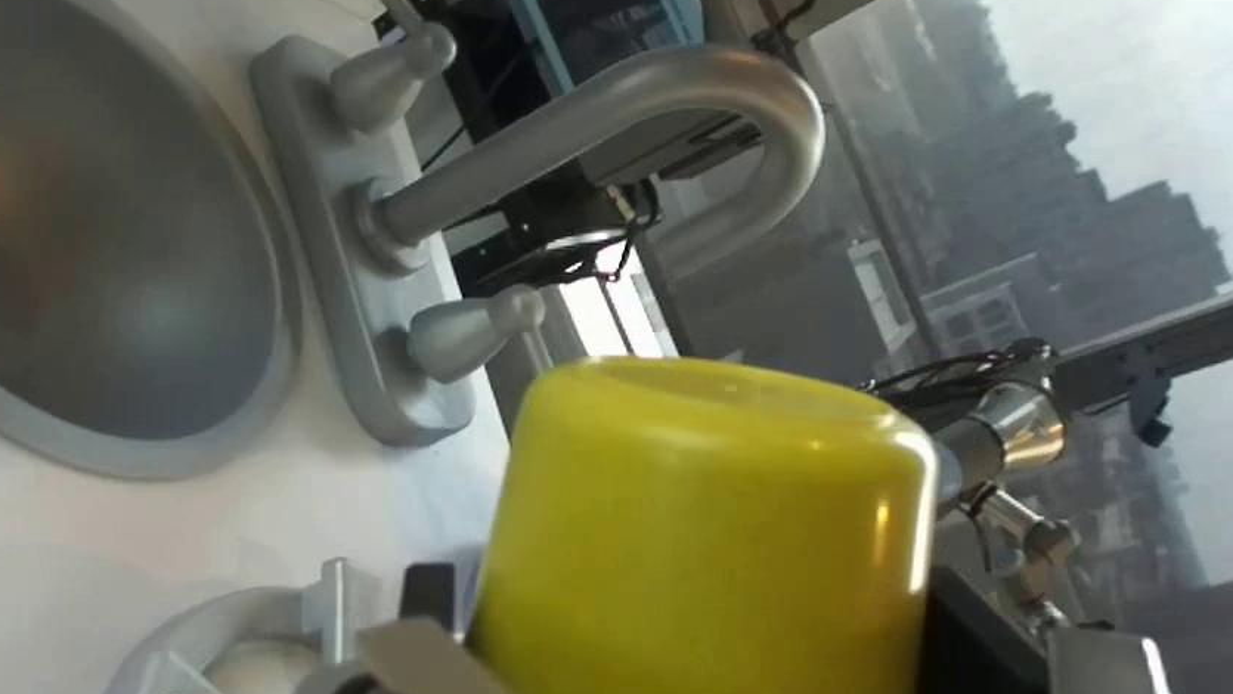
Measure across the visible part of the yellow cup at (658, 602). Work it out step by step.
Actual size ≈ 5.5 cm
Endpoints: (478, 589), (922, 623)
Size in the image = √((922 - 478)² + (623 - 589)²) = 445 px
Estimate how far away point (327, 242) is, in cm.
36.8
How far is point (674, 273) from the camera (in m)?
3.606
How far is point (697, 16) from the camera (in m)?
1.474
